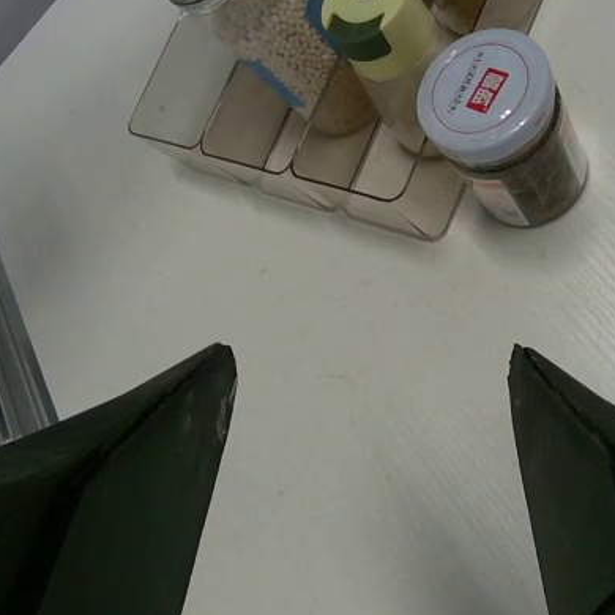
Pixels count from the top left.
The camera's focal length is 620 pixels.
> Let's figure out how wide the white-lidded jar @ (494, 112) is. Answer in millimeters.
55mm.
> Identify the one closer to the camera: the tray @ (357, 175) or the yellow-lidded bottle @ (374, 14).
The yellow-lidded bottle.
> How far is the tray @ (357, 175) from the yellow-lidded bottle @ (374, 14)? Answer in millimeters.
129mm.
